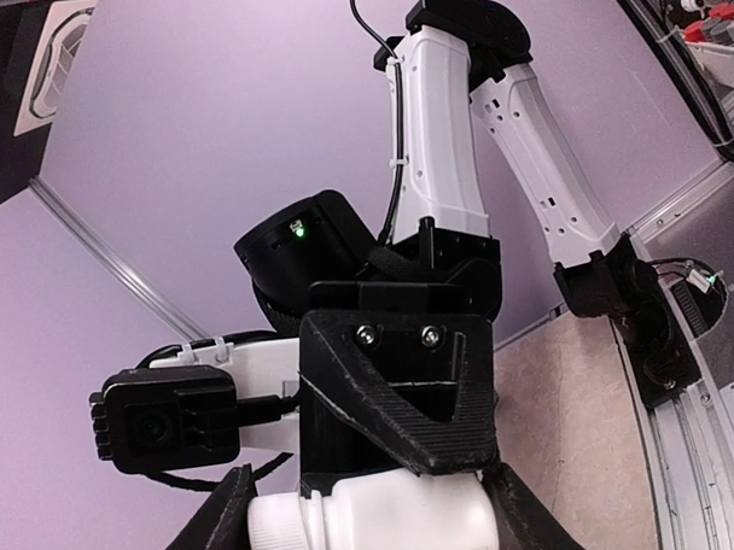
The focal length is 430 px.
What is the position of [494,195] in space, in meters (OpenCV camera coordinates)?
(0.189, -0.117, 0.607)

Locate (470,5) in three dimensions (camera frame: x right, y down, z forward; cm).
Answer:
(9.3, -24.3, 32.5)

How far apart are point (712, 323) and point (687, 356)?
0.049 metres

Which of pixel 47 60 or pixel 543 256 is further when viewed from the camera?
pixel 47 60

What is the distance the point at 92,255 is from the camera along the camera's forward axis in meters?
0.839

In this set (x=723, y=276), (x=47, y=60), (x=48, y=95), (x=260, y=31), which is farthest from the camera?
(x=48, y=95)

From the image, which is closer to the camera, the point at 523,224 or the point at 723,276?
the point at 723,276

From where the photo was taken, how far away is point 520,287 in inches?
26.63

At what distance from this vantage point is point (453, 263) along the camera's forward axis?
274 mm

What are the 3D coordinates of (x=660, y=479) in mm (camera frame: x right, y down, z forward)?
(267, 185, 292)

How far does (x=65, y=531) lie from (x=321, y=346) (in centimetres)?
74.7

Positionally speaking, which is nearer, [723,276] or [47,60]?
[723,276]

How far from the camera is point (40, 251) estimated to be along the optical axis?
74.2cm

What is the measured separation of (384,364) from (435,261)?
151 millimetres

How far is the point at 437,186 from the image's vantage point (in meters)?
0.283

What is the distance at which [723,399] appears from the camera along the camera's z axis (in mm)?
285

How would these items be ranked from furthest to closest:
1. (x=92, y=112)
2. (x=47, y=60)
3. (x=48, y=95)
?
(x=48, y=95) → (x=47, y=60) → (x=92, y=112)

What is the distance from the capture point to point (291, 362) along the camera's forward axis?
6.59 inches

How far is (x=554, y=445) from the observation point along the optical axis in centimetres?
43.1

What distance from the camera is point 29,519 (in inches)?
18.44

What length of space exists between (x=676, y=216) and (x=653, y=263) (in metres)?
0.098

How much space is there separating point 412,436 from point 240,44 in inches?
25.03

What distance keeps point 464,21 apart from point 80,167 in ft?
2.684
